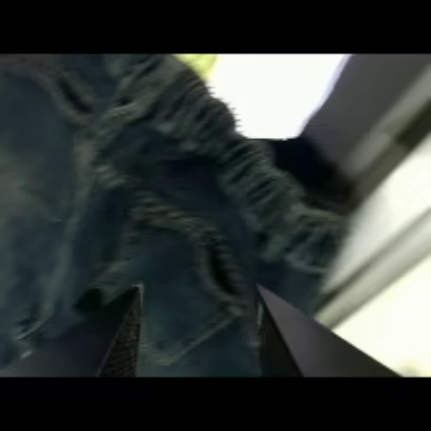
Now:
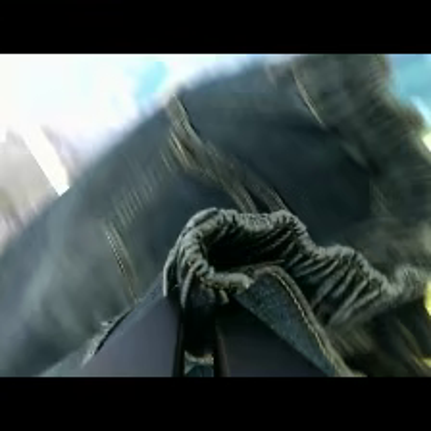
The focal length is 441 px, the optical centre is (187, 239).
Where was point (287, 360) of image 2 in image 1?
on the gripper
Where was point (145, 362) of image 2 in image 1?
on the gripper
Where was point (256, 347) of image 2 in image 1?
on the gripper
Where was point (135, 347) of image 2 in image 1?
on the gripper
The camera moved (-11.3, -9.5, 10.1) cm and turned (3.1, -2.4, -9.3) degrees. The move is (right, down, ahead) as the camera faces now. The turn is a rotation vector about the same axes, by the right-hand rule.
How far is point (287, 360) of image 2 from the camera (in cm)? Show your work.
Same point in image 1: it moves with the camera, so can't triangulate
Estimated depth ≈ 10.5 cm
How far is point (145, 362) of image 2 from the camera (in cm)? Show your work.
Same point in image 1: it moves with the camera, so can't triangulate
Estimated depth ≈ 10.5 cm
